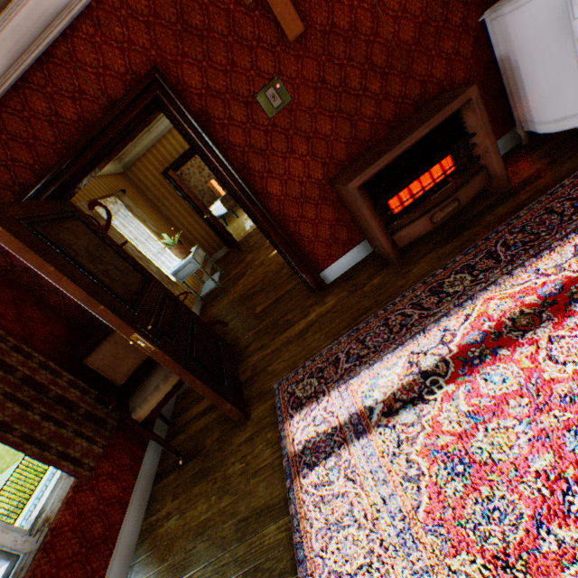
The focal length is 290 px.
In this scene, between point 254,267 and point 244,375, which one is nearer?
point 244,375

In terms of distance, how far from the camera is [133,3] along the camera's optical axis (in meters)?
2.09

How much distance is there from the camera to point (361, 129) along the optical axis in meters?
2.66

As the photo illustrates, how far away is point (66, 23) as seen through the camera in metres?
2.06

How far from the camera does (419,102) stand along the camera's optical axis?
264 cm

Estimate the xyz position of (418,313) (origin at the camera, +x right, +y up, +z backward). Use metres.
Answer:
(0.93, -0.18, -2.08)

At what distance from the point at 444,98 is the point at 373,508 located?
9.62 ft

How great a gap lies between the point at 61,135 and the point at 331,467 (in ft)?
10.4

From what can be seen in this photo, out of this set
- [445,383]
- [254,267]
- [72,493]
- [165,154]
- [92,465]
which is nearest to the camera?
[445,383]

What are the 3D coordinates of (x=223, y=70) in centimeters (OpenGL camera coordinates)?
(-53, 176, -233)

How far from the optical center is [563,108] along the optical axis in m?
2.29

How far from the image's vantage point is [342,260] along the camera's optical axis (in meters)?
3.17

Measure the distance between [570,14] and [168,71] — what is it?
281cm

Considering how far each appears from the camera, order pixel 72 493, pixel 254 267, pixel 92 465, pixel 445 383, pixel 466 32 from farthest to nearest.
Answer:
pixel 254 267 → pixel 466 32 → pixel 92 465 → pixel 72 493 → pixel 445 383

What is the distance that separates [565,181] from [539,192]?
159 mm

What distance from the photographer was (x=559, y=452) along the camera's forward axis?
1.14 metres

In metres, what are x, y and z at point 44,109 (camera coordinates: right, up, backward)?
(-1.92, 1.41, -2.27)

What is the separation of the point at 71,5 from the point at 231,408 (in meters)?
3.17

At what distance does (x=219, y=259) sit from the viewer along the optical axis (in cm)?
785

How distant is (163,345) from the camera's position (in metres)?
2.15

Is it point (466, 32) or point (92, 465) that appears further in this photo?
point (466, 32)

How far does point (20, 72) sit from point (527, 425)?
150 inches
